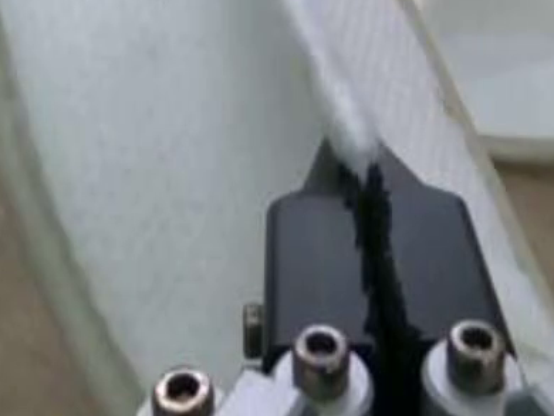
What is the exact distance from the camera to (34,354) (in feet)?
0.751

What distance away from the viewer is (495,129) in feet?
1.041

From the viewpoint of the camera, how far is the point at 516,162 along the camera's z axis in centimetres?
33.0

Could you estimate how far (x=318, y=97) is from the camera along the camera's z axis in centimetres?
14.8

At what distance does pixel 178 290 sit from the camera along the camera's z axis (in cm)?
15.2

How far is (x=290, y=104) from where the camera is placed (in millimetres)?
154

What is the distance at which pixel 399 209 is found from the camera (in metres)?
0.125

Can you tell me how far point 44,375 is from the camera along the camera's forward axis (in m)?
0.225
